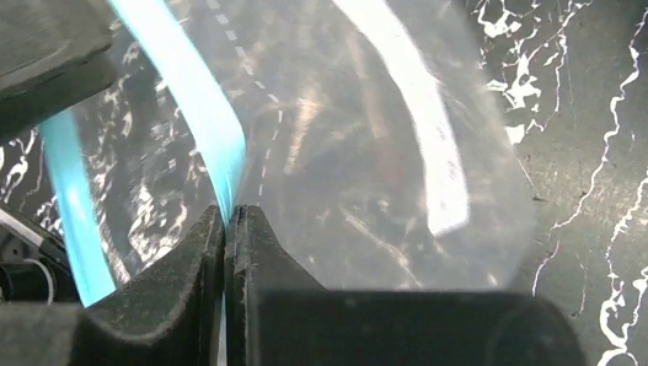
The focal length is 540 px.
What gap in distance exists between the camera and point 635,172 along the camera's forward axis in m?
0.372

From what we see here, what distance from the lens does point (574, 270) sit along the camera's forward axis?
0.375 meters

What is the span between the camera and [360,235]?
0.408 metres

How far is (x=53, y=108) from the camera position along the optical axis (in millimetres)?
184

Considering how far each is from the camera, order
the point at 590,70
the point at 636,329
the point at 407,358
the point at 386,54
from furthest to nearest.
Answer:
the point at 386,54
the point at 590,70
the point at 636,329
the point at 407,358

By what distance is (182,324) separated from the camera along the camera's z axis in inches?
2.91

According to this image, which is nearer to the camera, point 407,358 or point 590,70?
point 407,358

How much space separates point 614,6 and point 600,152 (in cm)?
10.3

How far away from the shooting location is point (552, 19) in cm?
39.8

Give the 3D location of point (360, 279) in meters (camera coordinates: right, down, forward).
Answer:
(0.026, 0.071, 0.407)

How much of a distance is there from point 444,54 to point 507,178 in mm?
105

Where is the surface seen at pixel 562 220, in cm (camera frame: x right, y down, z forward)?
(15.9, 2.5, 38.1)

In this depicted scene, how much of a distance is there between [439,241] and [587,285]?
0.313ft

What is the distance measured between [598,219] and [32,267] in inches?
18.82

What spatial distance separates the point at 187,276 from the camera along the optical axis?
9.4cm

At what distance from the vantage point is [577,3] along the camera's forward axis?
15.53 inches

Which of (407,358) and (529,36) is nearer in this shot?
(407,358)

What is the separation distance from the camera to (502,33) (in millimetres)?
408

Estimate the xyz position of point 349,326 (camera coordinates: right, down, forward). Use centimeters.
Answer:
(0.1, 0.9, 3.4)

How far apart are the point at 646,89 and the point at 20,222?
1.878ft

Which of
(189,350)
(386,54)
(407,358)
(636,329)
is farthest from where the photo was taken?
(386,54)

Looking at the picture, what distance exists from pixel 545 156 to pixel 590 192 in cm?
3.6
